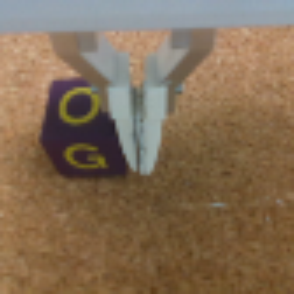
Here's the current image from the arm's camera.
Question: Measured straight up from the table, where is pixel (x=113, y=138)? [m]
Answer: 0.04 m.

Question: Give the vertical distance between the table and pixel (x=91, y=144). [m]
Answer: 0.04 m.

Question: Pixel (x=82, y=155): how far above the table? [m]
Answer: 0.03 m.

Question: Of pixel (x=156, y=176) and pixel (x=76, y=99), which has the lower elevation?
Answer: Pixel (x=156, y=176).

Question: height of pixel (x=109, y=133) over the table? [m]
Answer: 0.05 m.

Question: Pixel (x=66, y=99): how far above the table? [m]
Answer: 0.04 m.

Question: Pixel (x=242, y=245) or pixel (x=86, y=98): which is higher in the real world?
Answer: Pixel (x=86, y=98).

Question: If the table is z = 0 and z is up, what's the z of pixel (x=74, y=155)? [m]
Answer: 0.03 m.

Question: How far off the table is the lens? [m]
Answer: 0.17 m.

